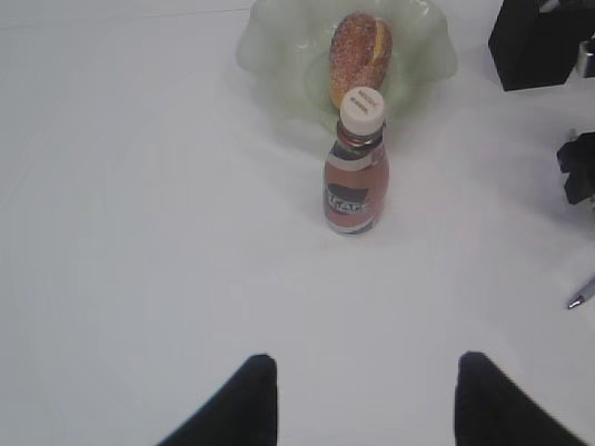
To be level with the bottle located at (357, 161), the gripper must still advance 32 centimetres.
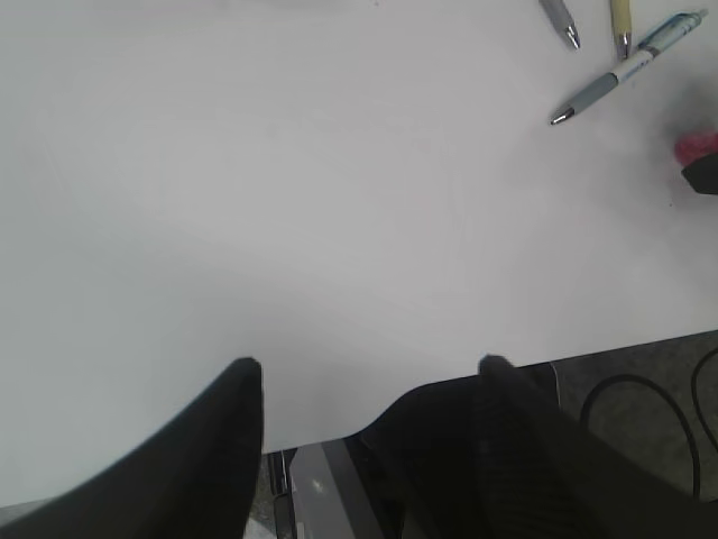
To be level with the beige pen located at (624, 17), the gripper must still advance 32 centimetres.
